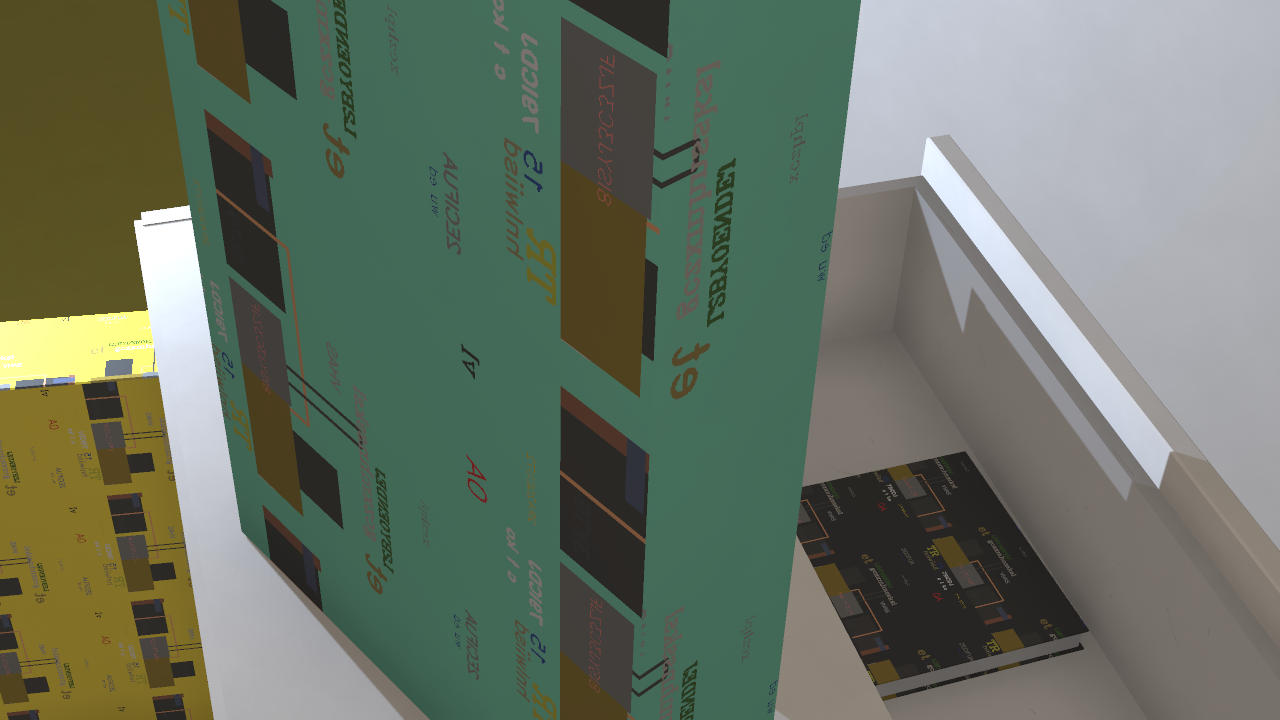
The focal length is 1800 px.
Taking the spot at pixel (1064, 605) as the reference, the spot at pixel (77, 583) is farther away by 7.1 inches.
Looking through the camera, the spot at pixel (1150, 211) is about 42.8 inches away.
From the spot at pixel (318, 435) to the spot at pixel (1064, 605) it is 14.5 inches.
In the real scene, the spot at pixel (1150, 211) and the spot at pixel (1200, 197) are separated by 1.5 inches, point to point.
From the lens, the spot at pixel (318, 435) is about 21.5 inches away.
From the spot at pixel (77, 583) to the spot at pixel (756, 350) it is 25.2 inches.
